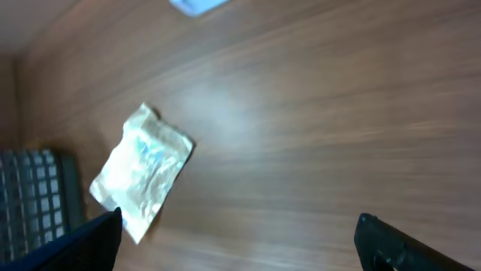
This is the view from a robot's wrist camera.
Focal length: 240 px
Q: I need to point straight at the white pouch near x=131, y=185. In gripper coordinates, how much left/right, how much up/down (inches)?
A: Left by 7.6 inches, down by 7.5 inches.
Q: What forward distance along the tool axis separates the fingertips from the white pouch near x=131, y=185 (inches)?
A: 11.2 inches.
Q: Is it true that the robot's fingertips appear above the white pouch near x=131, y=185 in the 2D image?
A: No.
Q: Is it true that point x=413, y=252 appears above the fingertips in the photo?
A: No.
